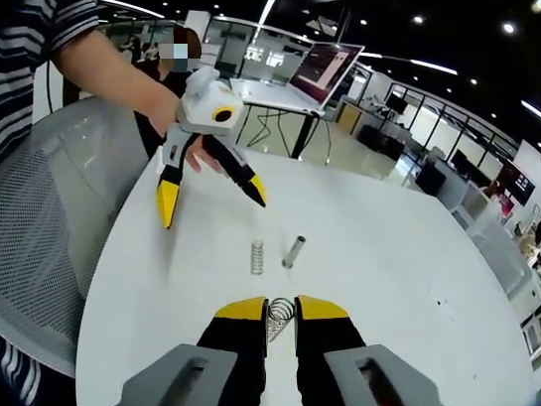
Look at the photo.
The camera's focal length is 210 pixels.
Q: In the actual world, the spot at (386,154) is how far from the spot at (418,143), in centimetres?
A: 112.7 centimetres
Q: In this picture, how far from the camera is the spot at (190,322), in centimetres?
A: 19.1 centimetres
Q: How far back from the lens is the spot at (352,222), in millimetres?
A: 433 millimetres
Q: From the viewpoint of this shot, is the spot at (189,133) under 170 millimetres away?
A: No
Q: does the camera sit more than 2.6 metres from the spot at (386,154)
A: Yes
